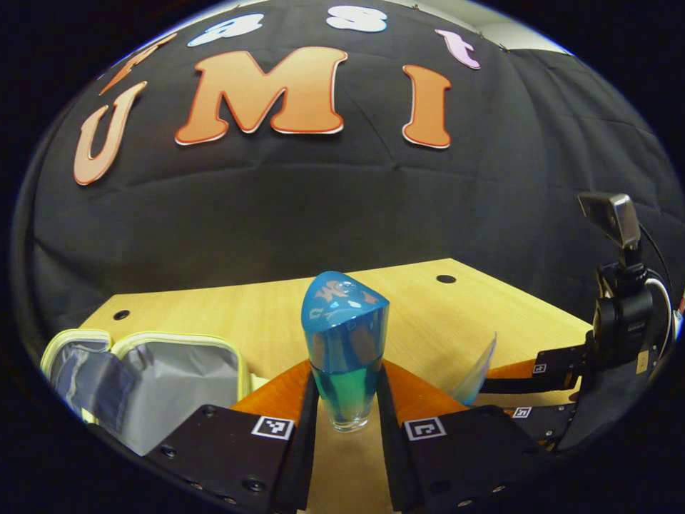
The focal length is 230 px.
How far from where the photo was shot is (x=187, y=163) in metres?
0.392

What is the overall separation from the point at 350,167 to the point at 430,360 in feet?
1.631

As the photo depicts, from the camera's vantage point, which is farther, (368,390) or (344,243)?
(344,243)

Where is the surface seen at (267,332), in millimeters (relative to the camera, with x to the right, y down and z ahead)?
(-139, 157, 386)

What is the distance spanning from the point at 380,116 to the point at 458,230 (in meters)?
0.472

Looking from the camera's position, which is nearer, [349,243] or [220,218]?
[220,218]

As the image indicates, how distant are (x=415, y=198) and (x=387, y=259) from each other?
0.221 meters

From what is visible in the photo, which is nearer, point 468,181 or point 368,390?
point 368,390

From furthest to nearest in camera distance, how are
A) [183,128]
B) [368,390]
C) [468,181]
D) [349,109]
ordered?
1. [468,181]
2. [349,109]
3. [183,128]
4. [368,390]

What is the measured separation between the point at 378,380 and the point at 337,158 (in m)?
0.523

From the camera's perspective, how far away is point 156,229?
0.432 meters

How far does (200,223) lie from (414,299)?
21.41 inches

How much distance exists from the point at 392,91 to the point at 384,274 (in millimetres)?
586

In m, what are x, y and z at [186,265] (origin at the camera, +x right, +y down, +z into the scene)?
(-0.416, 0.023, 0.507)

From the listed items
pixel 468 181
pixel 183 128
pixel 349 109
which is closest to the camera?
pixel 183 128

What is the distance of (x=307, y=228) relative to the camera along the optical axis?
1.842 ft

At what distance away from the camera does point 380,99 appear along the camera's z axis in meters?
0.447

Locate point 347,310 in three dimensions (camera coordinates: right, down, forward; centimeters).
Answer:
(0.2, 2.4, 8.6)

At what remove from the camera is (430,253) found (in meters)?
0.693

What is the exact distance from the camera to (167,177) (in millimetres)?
387

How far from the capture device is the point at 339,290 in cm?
9.5

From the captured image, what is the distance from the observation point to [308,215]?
1.792ft

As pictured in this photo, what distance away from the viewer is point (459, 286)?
21.20 inches
